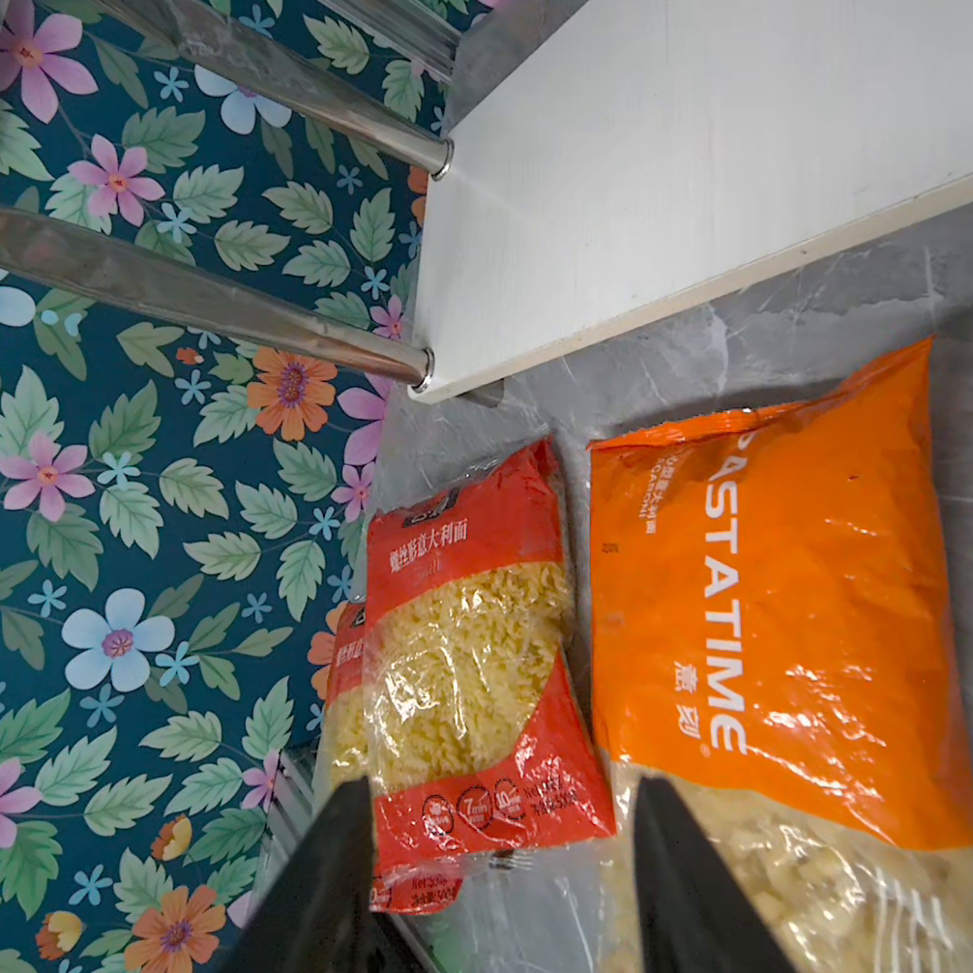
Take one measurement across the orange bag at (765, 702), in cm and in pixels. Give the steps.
Physical size ≈ 15.1 cm
Endpoints: (595, 719), (956, 684)
Size in the image = √((956 - 595)² + (719 - 684)²) = 363 px
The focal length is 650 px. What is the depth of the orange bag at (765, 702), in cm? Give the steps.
Distance from the camera = focal length × physical size / size in the image = 650 × 15.1 / 363 = 27.0 cm
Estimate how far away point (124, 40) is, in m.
0.571
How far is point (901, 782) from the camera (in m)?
0.207
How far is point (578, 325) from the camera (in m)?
0.339
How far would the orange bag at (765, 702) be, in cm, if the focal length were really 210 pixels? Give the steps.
Distance from the camera = focal length × physical size / size in the image = 210 × 15.1 / 363 = 8.7 cm
